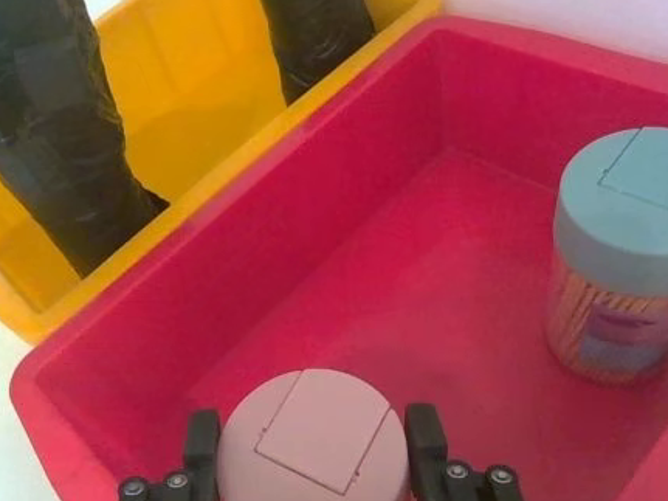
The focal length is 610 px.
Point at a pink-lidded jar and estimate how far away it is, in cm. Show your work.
Pixel: (310, 473)
Endpoints: (219, 462), (408, 462)
Span in pixels = 408 − 219 = 189 px
Physical span ≈ 4.8 cm
Depth = focal length × physical span ÷ span in pixels = 610 × 4.8 ÷ 189 = 15.5 cm
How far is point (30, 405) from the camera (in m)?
0.204
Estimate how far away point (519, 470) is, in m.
0.217
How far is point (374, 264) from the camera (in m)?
0.286
